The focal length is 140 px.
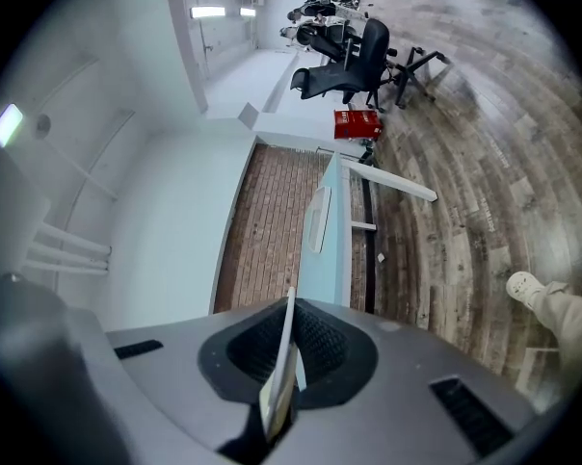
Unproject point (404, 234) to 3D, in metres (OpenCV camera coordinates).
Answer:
(0.930, 0.015, 1.019)

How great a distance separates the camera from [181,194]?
127.3cm

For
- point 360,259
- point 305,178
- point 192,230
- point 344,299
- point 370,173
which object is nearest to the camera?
point 344,299

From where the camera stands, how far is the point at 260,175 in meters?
1.561

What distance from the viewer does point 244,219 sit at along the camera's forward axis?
1.392 metres

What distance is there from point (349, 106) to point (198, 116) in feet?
8.216

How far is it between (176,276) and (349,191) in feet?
4.749

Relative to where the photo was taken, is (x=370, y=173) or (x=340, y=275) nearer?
(x=340, y=275)

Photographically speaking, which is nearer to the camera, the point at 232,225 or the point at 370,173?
the point at 370,173

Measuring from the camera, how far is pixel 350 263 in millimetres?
519

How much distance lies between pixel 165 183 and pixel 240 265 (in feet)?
4.225

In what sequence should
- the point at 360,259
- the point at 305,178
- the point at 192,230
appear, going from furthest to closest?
the point at 305,178
the point at 360,259
the point at 192,230

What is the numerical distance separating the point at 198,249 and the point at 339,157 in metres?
1.258

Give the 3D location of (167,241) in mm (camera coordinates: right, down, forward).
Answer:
(-1165, 81, 1129)

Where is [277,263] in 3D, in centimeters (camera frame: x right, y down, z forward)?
(-12.6, 27.9, 129.5)

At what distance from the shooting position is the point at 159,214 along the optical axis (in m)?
1.195

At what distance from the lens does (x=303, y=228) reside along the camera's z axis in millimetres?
1406

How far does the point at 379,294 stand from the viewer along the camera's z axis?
1196mm

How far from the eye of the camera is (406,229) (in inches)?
39.53

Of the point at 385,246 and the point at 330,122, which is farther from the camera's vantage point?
the point at 330,122

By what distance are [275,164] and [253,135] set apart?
0.475 m

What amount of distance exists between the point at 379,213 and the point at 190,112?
256.3 cm

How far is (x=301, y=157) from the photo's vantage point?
168.5 centimetres
